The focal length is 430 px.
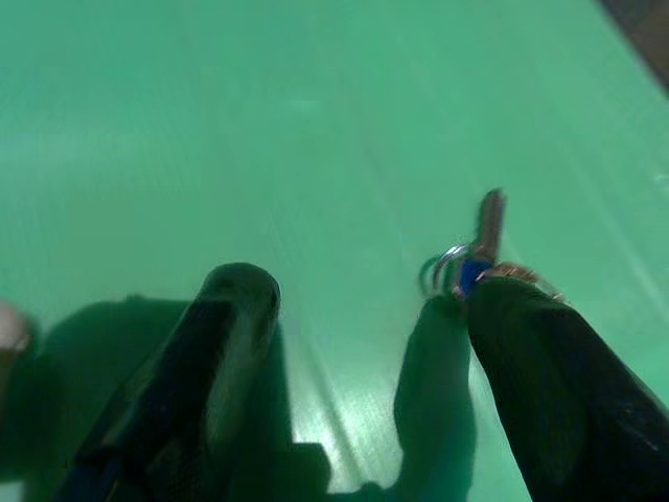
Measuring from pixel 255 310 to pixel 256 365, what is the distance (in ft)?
0.041

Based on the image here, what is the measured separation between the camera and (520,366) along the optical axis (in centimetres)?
7.6

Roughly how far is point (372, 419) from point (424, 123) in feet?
0.335

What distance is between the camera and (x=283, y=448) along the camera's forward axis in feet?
0.330

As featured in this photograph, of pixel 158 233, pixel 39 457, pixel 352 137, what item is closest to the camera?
pixel 39 457

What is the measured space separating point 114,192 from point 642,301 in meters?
0.175

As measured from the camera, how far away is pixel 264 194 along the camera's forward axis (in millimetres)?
123

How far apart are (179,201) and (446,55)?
0.407 ft

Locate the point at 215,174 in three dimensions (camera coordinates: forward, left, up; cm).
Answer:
(12.1, 3.5, 2.1)

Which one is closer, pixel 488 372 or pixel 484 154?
pixel 488 372

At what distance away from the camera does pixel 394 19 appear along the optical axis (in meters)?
0.173

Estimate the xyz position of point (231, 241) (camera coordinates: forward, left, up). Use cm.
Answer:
(11.6, 2.9, 0.2)

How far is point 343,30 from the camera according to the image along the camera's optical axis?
16.2 centimetres

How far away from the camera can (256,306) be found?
0.081m

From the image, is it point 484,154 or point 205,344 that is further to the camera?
point 484,154

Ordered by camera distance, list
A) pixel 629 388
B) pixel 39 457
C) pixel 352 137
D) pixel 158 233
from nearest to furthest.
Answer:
1. pixel 629 388
2. pixel 39 457
3. pixel 158 233
4. pixel 352 137

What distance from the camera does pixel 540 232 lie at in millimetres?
147

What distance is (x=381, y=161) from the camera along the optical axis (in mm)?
140

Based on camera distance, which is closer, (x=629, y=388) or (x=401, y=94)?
(x=629, y=388)

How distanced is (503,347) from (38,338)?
102 mm

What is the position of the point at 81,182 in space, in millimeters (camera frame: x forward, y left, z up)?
(111, 67, 18)

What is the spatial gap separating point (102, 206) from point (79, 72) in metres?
0.043

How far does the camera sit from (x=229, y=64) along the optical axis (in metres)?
0.138
